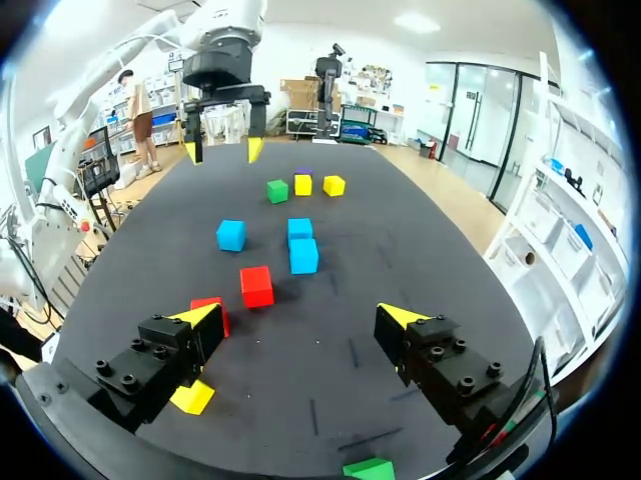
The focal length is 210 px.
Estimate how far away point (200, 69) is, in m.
0.164
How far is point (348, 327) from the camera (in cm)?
19.7
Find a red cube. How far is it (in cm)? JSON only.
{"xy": [256, 286], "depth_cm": 19.6}
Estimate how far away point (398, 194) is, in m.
0.444
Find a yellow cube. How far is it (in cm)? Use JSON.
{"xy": [192, 397], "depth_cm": 10.2}
